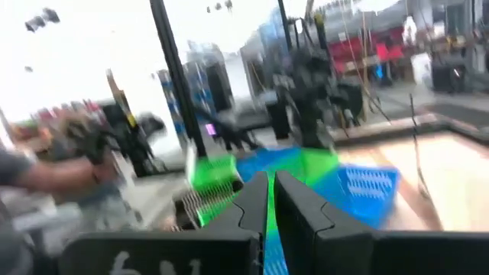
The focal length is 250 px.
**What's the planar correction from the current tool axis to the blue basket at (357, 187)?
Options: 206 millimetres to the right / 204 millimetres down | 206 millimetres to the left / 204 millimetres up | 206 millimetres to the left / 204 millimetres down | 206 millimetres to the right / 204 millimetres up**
206 millimetres to the right / 204 millimetres down

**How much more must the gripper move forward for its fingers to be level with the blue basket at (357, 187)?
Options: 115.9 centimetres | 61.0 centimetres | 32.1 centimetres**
32.1 centimetres

